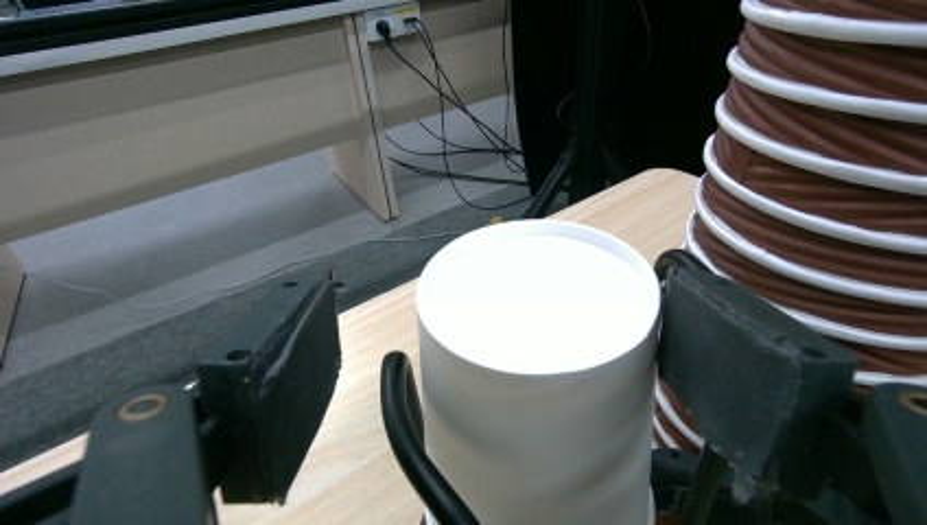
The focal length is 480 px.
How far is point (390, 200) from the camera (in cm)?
164.8
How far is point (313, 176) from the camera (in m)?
2.05
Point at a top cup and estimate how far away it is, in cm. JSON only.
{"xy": [536, 329], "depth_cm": 8.7}
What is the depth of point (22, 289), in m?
1.53
